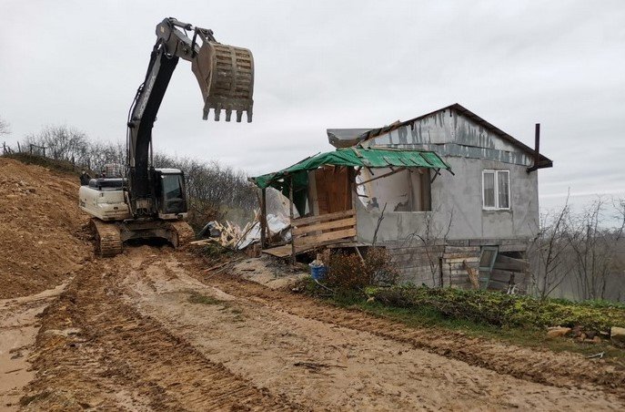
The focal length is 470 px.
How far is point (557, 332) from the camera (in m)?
6.111
